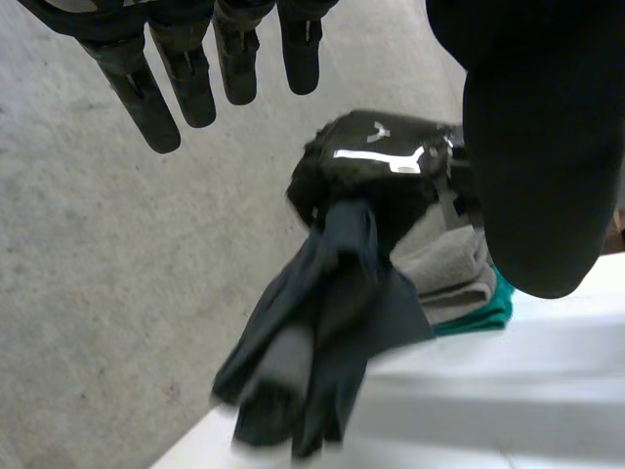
viewer distance to the teal cloth at (483, 309) = 54 cm
viewer distance to point (259, 85) = 97 cm
viewer distance to point (291, 121) = 104 cm
viewer distance to point (182, 397) = 65 cm
viewer distance to point (151, 157) = 71 cm
viewer distance to point (192, 238) = 74 cm
point (103, 378) range from camera = 57 cm
